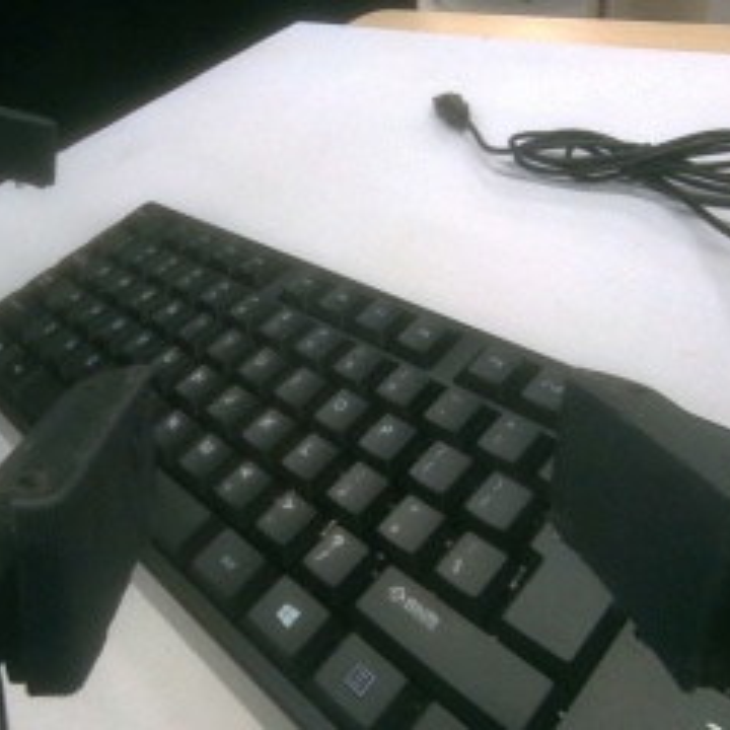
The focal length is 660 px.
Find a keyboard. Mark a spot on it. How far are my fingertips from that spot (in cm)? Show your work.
Where the fingertips would meet: pixel (346, 404), depth ≈ 11.2 cm
Keyboard: pixel (360, 555), depth ≈ 17.0 cm
Ahead = object depth − fingertip depth = 17.0 − 11.2 = 5.8 cm
Right of the fingertips ≈ 0.8 cm
Down from the fingertips ≈ 4.2 cm
Total distance = √(ahead² + right² + down²) = √(5.8² + 0.8² + 4.2²) = 7.2 cm
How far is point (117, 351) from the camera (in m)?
0.260
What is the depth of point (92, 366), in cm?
25.6
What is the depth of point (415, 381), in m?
0.207
